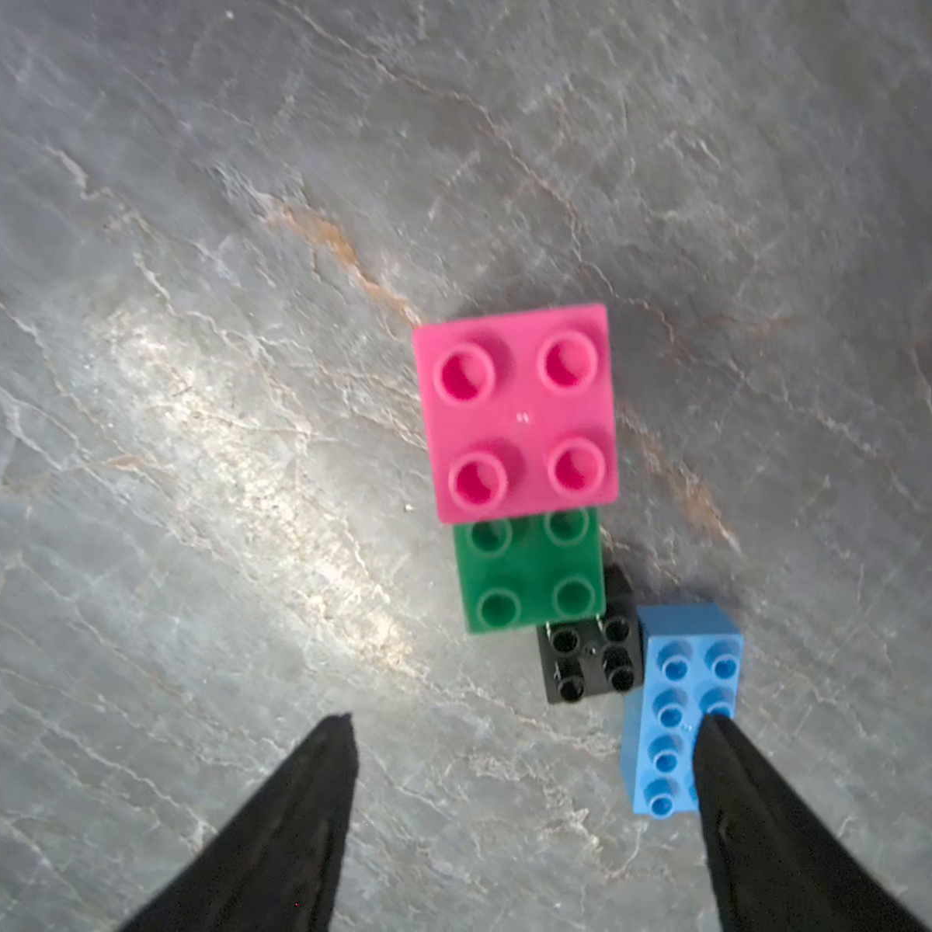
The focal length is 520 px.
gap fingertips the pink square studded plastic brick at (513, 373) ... 0.064 m
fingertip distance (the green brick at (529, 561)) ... 0.033 m
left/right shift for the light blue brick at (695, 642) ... 0.054 m to the right
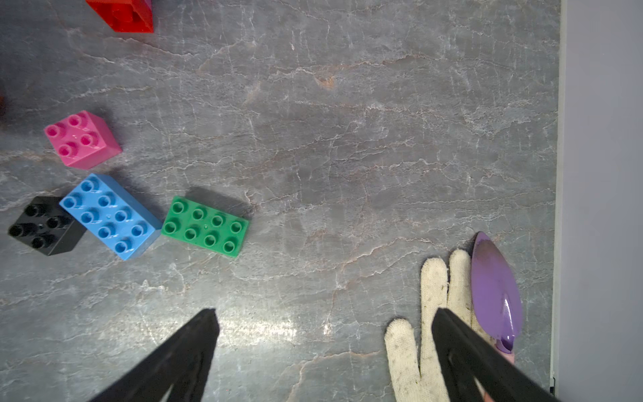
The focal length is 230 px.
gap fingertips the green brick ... 0.147 m
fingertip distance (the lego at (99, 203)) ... 0.198 m
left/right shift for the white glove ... 0.098 m to the right
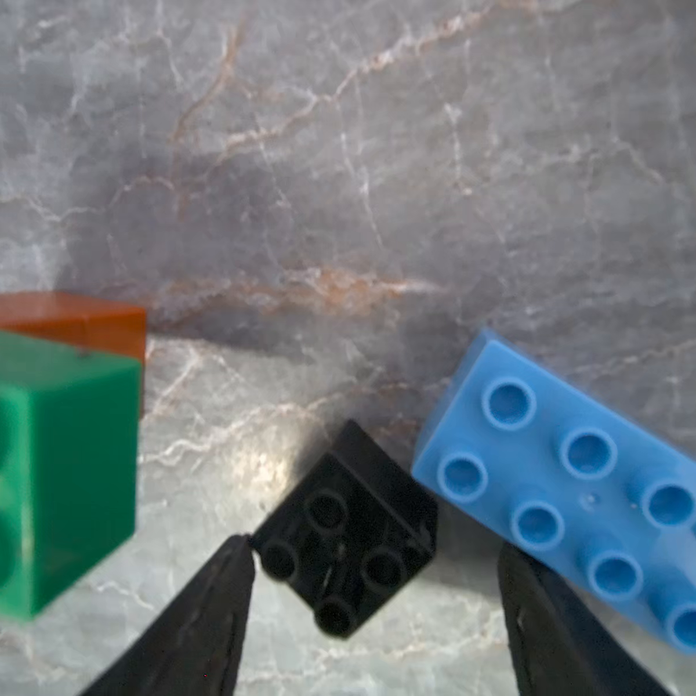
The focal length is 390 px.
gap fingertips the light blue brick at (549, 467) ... 0.048 m
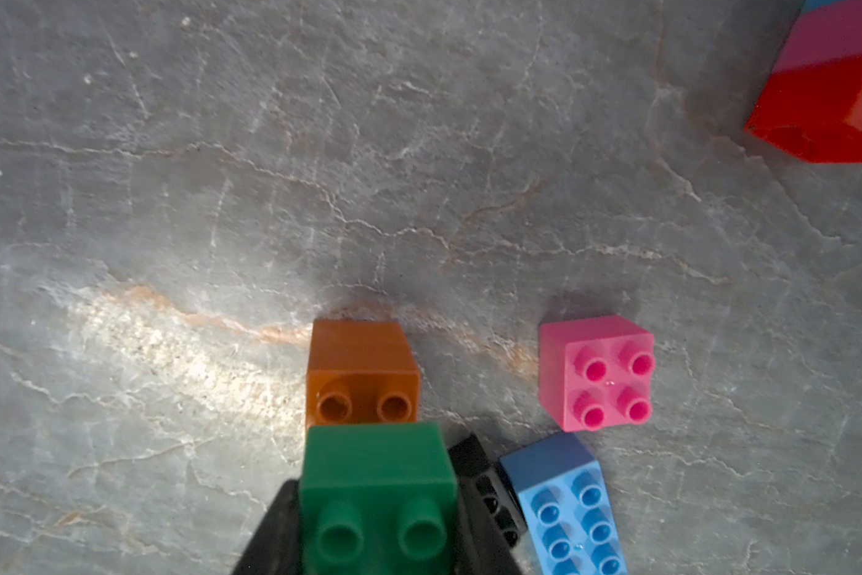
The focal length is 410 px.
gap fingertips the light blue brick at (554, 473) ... 0.090 m
